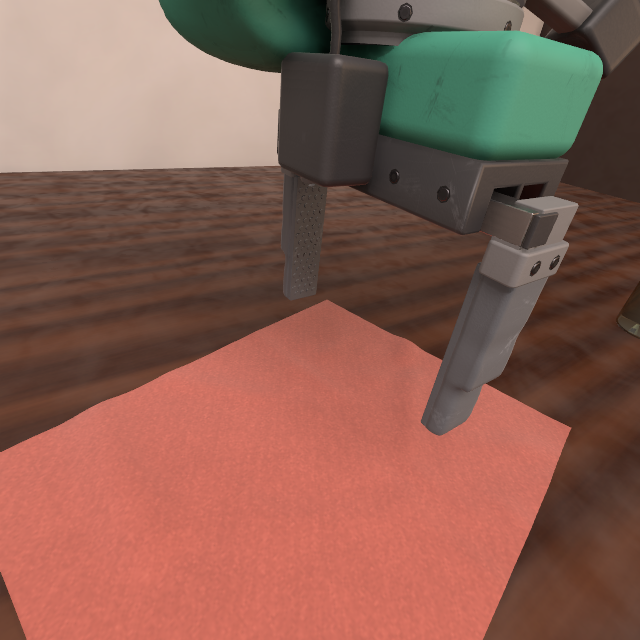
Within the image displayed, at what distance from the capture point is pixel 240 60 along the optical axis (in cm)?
12.5

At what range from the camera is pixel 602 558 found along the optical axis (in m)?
0.198

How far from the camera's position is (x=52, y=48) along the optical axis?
68.1 cm

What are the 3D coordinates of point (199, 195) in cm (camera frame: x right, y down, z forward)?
(-21.2, -21.9, 65.8)

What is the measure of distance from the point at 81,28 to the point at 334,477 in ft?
2.961

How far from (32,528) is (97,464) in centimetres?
3.7

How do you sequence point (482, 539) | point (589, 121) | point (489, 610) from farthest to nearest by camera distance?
point (589, 121)
point (482, 539)
point (489, 610)

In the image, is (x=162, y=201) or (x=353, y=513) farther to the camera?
(x=162, y=201)

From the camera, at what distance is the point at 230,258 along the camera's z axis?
0.457m

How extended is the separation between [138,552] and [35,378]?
0.523 ft

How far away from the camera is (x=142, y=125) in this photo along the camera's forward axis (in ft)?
2.678

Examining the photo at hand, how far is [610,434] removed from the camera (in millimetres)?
274

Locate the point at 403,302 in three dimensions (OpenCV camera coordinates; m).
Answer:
(0.091, -0.019, 0.409)

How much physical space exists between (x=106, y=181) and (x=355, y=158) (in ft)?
2.310

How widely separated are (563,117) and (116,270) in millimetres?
414

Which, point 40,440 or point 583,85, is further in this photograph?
point 40,440

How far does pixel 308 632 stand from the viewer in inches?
6.24

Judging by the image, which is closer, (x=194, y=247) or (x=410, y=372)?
(x=410, y=372)

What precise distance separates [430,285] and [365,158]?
34.9 centimetres

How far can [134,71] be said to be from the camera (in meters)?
0.762

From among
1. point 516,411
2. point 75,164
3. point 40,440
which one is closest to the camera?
point 40,440

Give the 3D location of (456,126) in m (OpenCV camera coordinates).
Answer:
(0.036, -0.051, 0.099)

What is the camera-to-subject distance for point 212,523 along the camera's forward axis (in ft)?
0.629
